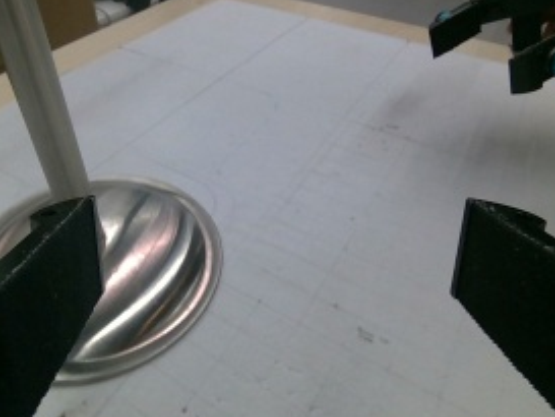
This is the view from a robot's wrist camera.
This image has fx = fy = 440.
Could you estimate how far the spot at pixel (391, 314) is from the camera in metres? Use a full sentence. The spot at pixel (391, 314) appears at a camera distance of 0.242 metres.
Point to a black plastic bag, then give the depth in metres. I can't tell, because I don't see any black plastic bag.
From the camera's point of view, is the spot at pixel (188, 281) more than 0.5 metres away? no
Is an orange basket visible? no
